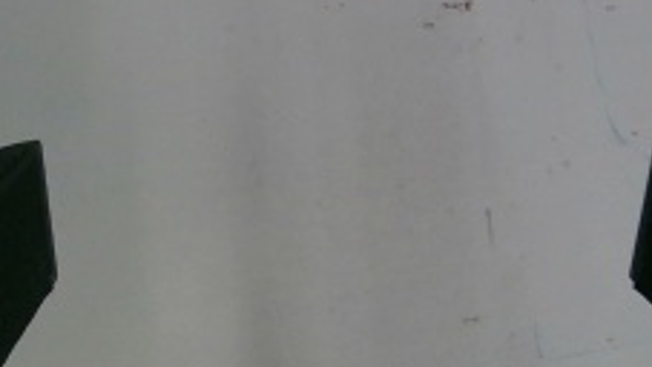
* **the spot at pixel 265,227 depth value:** 25.6cm
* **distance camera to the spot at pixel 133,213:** 24.6cm
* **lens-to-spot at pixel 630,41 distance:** 28.9cm
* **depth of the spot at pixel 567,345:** 27.7cm
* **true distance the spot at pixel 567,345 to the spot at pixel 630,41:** 13.9cm
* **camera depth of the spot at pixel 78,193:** 24.3cm
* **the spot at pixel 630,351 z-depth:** 28.2cm
